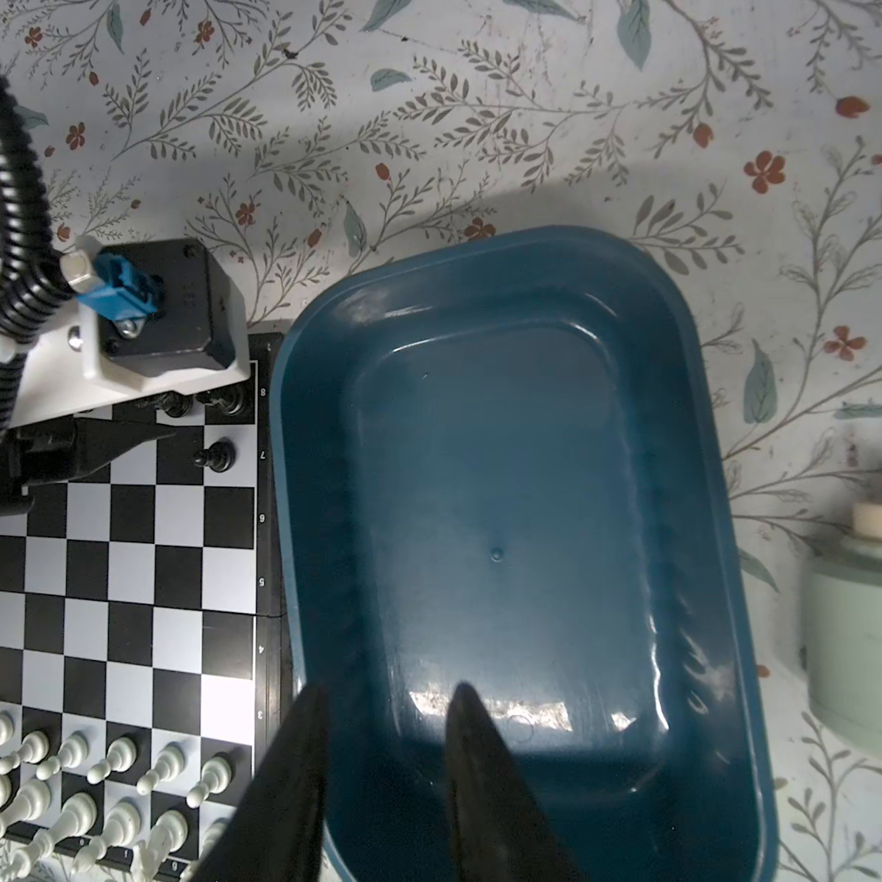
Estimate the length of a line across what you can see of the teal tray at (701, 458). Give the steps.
True span ≈ 16.5 cm
Edge pixels: (287, 608), (734, 543)
Apparent span = √((734 − 287)² + (608 − 543)²) = 452 px
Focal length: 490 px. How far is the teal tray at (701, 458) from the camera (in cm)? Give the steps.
Distance = focal length × true span ÷ apparent span = 490 × 16.5 ÷ 452 = 17.9 cm
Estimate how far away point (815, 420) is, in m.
0.214
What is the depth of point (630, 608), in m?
0.227
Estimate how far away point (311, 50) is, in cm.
28.4
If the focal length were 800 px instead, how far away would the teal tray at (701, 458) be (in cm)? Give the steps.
Distance = focal length × true span ÷ apparent span = 800 × 16.5 ÷ 452 = 29.2 cm
